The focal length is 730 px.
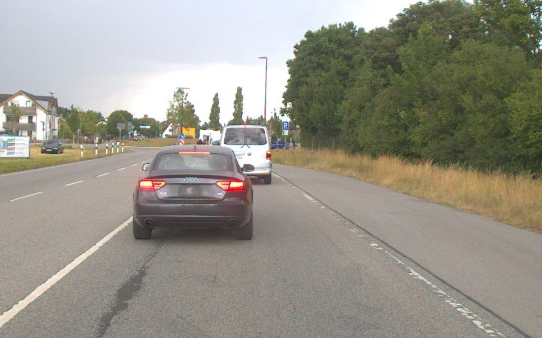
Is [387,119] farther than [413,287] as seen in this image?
Yes

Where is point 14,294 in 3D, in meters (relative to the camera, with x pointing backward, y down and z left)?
(-7.06, 1.17, 2.51)

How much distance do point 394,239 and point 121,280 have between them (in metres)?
5.06

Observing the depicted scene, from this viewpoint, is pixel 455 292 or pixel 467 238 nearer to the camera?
pixel 455 292

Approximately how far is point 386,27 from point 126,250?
198ft

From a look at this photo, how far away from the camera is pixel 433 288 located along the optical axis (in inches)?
304

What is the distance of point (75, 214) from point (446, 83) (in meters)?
24.9

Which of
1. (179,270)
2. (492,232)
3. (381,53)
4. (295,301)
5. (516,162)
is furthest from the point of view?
(381,53)

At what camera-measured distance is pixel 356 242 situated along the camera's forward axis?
11.1m

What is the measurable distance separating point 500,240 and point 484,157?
59.8 feet

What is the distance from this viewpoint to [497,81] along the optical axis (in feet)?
97.3

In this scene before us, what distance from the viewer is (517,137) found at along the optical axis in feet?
90.7

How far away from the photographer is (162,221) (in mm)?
10146

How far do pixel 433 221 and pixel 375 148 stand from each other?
28.1 metres

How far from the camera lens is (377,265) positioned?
8.98 metres

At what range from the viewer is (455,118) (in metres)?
35.2

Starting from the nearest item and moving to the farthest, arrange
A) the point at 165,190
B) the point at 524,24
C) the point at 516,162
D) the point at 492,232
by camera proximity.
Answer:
the point at 165,190, the point at 492,232, the point at 516,162, the point at 524,24

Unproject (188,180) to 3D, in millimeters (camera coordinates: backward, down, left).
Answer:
(-10167, 155, 1157)

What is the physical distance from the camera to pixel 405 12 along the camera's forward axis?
59986 millimetres

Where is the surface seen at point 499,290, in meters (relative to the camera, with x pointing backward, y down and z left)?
(-7.75, 1.21, -2.38)

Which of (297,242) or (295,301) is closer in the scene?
(295,301)

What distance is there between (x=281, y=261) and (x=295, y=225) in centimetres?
384

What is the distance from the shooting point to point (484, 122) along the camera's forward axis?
2973 centimetres
